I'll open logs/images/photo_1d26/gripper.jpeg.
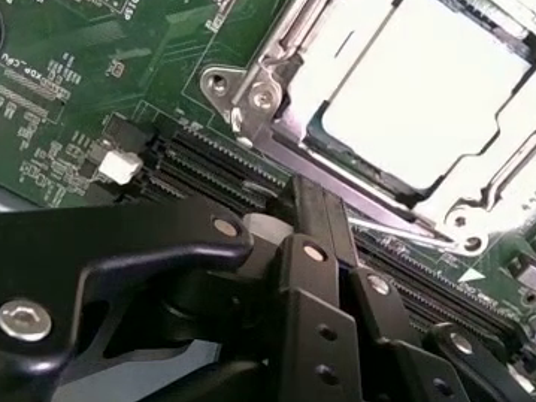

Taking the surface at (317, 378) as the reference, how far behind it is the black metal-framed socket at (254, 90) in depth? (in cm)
8
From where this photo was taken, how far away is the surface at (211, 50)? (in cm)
16
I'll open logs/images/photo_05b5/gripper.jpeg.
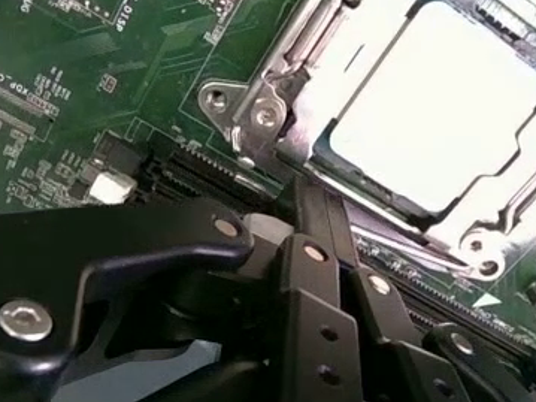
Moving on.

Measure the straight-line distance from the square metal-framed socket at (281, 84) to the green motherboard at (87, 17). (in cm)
5
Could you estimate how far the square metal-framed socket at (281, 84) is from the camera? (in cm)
15
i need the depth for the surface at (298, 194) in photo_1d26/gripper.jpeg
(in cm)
15
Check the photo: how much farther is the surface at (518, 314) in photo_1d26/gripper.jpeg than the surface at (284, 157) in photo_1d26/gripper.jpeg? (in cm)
3
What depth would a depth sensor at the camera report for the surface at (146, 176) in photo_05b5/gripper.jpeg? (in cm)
15
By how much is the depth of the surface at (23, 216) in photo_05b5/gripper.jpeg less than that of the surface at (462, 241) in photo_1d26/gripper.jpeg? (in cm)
10
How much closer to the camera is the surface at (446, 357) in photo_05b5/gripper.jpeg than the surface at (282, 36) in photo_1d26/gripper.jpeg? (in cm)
5
